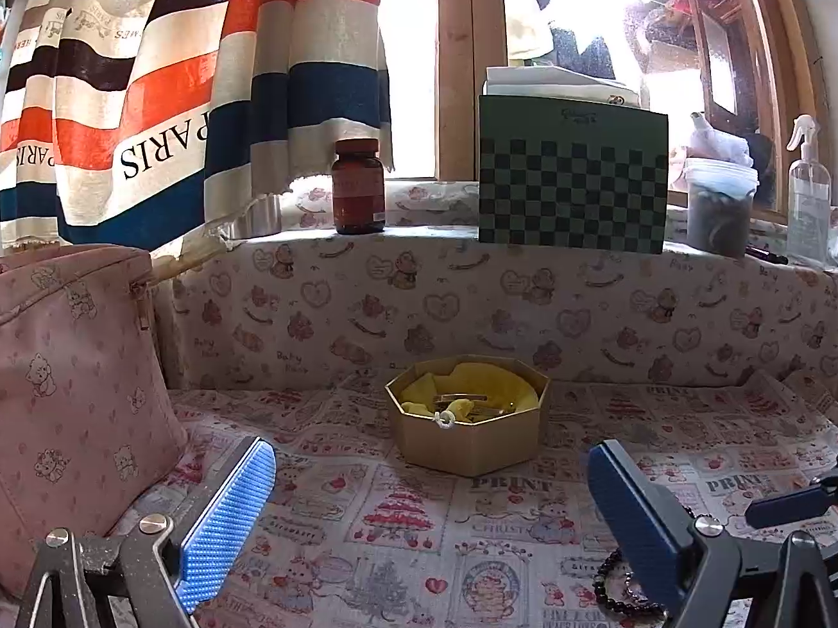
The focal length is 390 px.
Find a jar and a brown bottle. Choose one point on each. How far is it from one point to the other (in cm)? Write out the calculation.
Jar: pixel (718, 209), depth ≈ 33.1 cm
Brown bottle: pixel (358, 185), depth ≈ 38.3 cm
Gap in the image plane ≈ 39.0 cm
Depth gap = 38.3 - 33.1 = 5.2 cm
Straight-line distance = √(gap in the image plane² + depth gap²) = √(39.0² + 5.2²) = 39.3 cm
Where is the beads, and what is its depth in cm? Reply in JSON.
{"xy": [616, 587], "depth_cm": 15.5}
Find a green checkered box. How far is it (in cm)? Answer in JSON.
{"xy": [572, 183], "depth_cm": 30.7}
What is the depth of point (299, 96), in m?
0.310
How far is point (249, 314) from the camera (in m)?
0.426
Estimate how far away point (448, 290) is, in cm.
38.3
